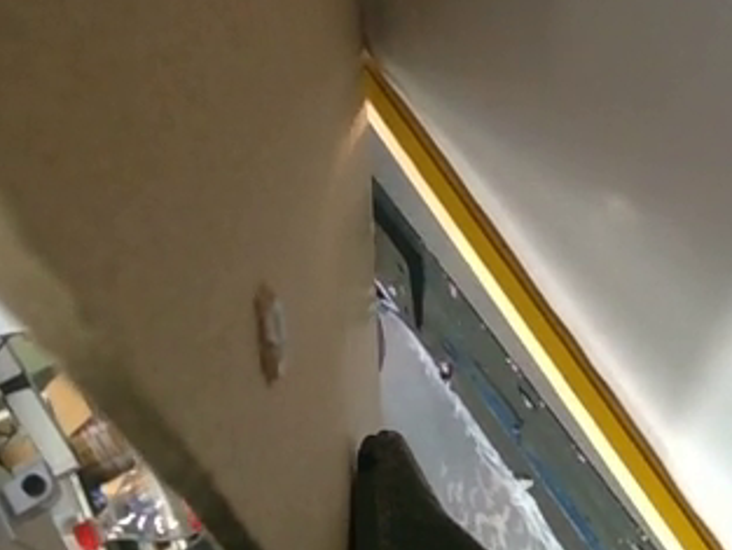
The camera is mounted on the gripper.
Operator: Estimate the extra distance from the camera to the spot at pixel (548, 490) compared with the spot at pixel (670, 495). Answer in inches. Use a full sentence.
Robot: In this image, the spot at pixel (548, 490) is behind the spot at pixel (670, 495) by roughly 5.9 inches.
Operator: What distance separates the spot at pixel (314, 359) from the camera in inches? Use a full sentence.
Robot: The range from the camera to the spot at pixel (314, 359) is 4.2 inches.
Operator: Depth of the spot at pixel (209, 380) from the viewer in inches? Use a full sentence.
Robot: The range from the camera to the spot at pixel (209, 380) is 2.7 inches.
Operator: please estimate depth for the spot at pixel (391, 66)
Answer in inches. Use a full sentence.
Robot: The distance between the lens and the spot at pixel (391, 66) is 17.8 inches.
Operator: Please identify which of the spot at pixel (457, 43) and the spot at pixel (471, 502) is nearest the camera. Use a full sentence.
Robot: Of the spot at pixel (457, 43) and the spot at pixel (471, 502), the lower depth value goes to the spot at pixel (457, 43).
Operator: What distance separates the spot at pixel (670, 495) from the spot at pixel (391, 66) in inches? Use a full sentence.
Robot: The distance from the spot at pixel (670, 495) to the spot at pixel (391, 66) is 8.6 inches.
